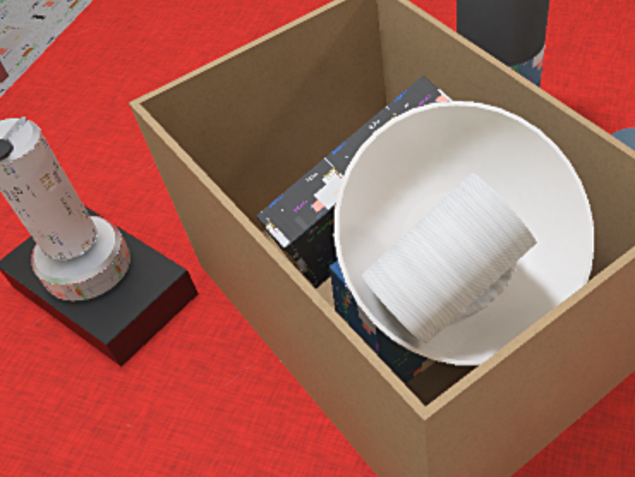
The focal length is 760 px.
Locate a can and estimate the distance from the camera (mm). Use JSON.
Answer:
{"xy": [38, 191], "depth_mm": 680}

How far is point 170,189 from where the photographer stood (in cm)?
71.8

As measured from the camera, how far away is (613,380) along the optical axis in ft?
2.10

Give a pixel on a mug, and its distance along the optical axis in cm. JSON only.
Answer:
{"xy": [452, 259], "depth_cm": 48.2}

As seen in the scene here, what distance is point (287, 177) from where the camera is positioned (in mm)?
810

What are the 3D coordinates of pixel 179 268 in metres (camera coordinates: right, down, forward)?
(-0.135, 0.030, 0.770)

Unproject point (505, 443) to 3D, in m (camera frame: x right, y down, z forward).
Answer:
(0.142, 0.155, 0.556)

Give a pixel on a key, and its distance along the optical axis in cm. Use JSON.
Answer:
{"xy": [2, 144], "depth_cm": 65.2}

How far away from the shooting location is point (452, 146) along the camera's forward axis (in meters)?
0.58

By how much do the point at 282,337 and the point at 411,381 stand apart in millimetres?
130

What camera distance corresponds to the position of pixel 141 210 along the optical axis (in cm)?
88.9

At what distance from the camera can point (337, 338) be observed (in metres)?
0.50

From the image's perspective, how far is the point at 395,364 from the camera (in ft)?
2.10

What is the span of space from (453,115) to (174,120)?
10.10 inches

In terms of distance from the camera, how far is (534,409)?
1.801 ft
